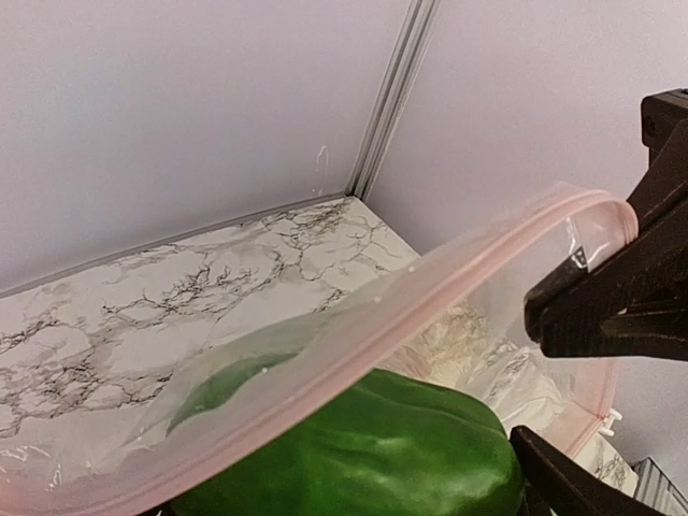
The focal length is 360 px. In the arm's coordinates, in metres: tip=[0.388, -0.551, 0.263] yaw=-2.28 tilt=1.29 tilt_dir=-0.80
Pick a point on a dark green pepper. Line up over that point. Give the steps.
Dark green pepper: at (367, 452)
Where the gripper would land: (354, 454)
Gap right in the picture ~ -0.006 m, after correcting for the viewing angle (in raw pixels, the point is right of the landing spot)
Gap up in the picture ~ -0.009 m
Picture right, in the arm's axes = (cos(yaw), sin(yaw)) = (cos(-2.28), sin(-2.28)) = (-0.651, -0.759)
Picture up, in the arm's axes = (-sin(yaw), cos(yaw)) = (0.759, -0.651)
Move = gap right * picture right + gap up * picture up = -0.006 * (-0.651, -0.759) + (-0.009) * (0.759, -0.651) = (-0.003, 0.010) m
Goal = tip + move = (0.388, -0.551) + (-0.003, 0.010) = (0.385, -0.541) m
Distance to move = sqrt((-0.003)**2 + 0.010**2) = 0.010 m
Lined up before moving (within 0.02 m)? 0.010 < 0.02, so yes
